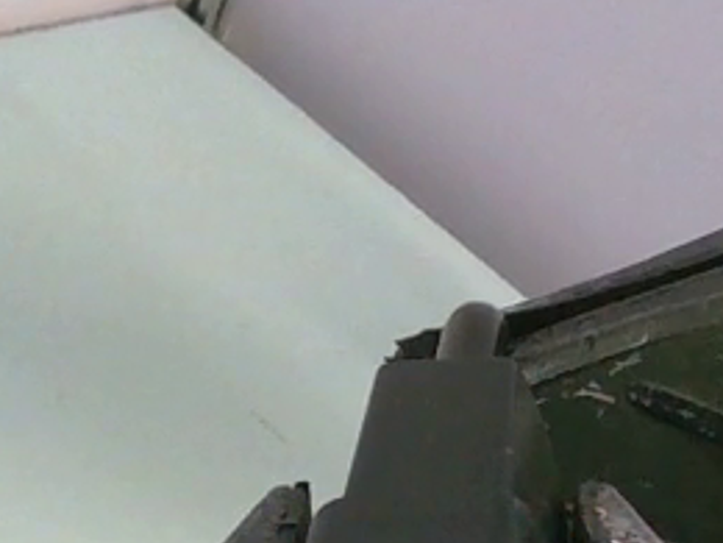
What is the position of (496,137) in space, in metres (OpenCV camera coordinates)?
(0.097, -0.092, 0.846)

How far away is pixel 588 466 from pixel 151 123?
0.627 meters

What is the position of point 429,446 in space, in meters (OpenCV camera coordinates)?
(0.007, 0.018, 0.120)

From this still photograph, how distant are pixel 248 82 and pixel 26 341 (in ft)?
1.049

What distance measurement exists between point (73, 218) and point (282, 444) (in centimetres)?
17.5

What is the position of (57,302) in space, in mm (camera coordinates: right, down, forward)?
(-150, 16, 612)

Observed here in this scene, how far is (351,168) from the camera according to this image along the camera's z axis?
820 millimetres

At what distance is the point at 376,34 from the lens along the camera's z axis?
88.2 centimetres

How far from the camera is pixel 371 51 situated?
0.889m

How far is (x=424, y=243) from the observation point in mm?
787

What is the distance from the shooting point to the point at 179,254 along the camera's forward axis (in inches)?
26.79

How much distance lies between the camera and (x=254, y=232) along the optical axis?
0.724m

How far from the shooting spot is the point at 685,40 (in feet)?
2.441

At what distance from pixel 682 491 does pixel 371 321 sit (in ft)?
1.767

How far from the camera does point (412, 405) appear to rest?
0.419 feet

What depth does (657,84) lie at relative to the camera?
76.3 cm

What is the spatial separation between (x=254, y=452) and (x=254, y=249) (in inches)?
6.26
